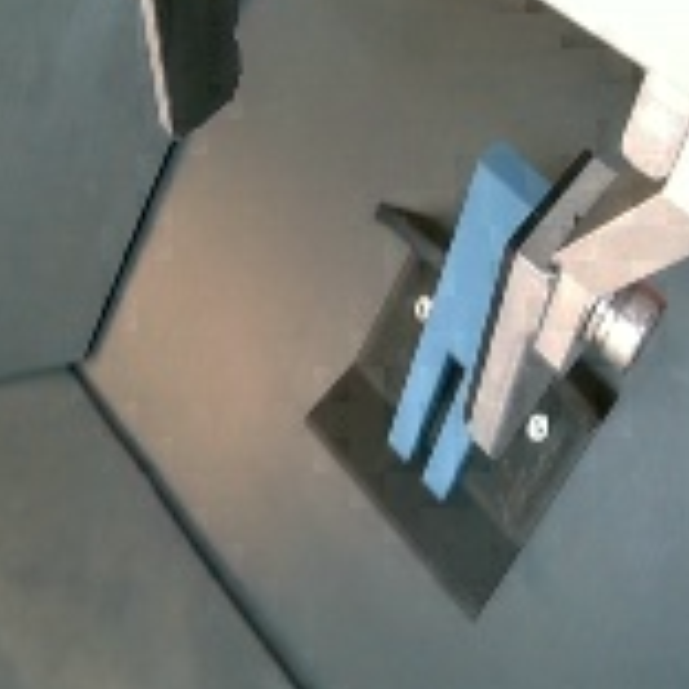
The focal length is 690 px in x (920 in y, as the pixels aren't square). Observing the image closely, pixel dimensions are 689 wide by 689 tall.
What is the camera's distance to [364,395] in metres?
0.394

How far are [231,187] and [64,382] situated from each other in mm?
177

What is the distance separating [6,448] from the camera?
475 mm

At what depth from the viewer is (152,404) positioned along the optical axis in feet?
1.570

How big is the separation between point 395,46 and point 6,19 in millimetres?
235

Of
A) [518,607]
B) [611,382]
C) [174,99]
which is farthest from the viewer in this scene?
[518,607]

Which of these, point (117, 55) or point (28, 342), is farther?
point (28, 342)

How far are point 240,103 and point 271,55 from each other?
30 mm

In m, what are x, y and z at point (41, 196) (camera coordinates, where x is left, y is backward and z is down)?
(0.202, -0.449, -0.074)

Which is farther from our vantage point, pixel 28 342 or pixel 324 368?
pixel 28 342

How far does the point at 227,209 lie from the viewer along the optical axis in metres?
0.444

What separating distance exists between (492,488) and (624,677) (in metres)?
0.095

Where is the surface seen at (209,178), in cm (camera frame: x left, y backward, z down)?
(8.8, -44.9, -8.1)

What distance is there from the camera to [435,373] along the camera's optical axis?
33.4 centimetres

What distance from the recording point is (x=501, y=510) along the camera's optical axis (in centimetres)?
37.0

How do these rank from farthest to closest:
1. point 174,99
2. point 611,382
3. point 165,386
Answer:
point 165,386
point 611,382
point 174,99

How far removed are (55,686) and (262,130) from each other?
0.956 ft

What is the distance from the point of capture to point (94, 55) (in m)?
0.424

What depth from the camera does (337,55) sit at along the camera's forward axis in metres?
0.406

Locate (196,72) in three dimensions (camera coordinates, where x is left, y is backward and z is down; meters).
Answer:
(0.034, -0.156, -0.046)

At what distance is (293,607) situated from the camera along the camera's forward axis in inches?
17.16

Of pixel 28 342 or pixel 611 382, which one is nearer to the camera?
pixel 611 382

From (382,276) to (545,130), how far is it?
105mm
